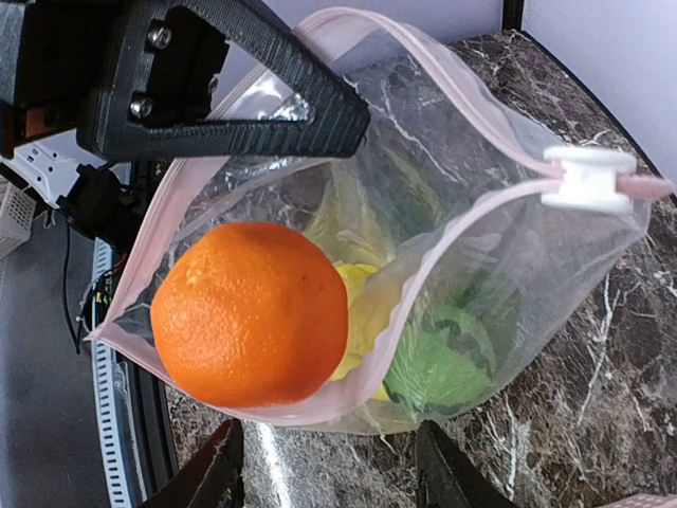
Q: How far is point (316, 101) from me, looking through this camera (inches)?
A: Approximately 3.6 inches.
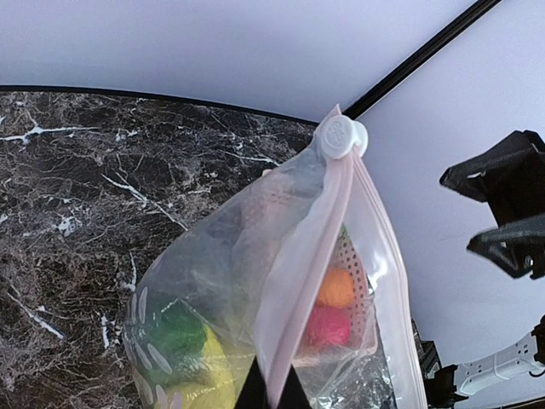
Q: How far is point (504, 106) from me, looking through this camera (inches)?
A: Approximately 20.5 inches.
